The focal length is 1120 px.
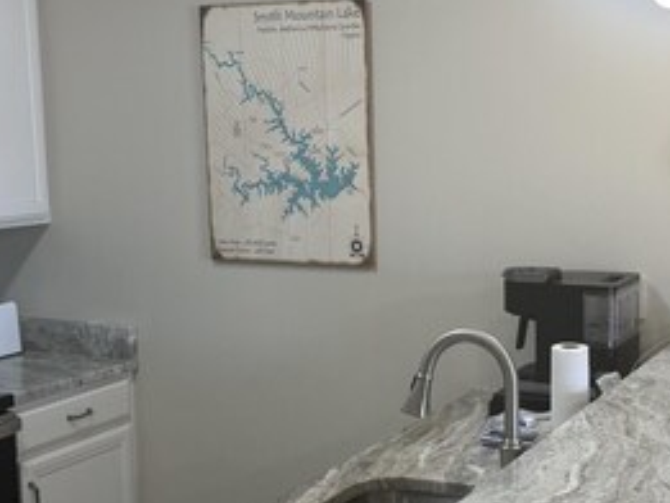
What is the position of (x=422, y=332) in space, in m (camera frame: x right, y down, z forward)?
(0.25, 0.23, 3.18)

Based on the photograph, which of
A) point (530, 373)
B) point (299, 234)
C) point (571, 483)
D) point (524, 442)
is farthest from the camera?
point (299, 234)

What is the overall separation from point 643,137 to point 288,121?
3.41 ft

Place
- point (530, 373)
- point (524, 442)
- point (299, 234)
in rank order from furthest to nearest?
1. point (299, 234)
2. point (530, 373)
3. point (524, 442)

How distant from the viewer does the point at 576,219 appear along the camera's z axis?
2.93 metres

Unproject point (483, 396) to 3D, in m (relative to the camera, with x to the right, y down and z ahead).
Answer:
(0.40, 0.38, 2.94)

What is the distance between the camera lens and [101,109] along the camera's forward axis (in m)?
3.64

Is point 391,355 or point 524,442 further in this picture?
point 391,355

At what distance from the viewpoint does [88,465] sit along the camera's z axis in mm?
3517

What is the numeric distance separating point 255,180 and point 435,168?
0.57 meters

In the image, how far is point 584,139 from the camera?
2.90 m

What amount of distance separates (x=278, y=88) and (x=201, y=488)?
4.23 feet

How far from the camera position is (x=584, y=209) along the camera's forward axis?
2.91 m

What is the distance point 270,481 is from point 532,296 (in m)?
1.16

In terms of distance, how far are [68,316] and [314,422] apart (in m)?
0.95

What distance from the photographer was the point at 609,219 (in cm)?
288

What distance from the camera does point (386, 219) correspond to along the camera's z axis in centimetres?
320

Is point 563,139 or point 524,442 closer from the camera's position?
point 524,442

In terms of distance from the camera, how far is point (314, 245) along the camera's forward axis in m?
3.31

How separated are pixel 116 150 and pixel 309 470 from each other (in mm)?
1171

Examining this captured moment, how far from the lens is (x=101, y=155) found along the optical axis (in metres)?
3.66

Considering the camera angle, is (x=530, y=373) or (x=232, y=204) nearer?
(x=530, y=373)

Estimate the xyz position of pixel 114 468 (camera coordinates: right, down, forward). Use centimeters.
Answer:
(-69, 68, 362)
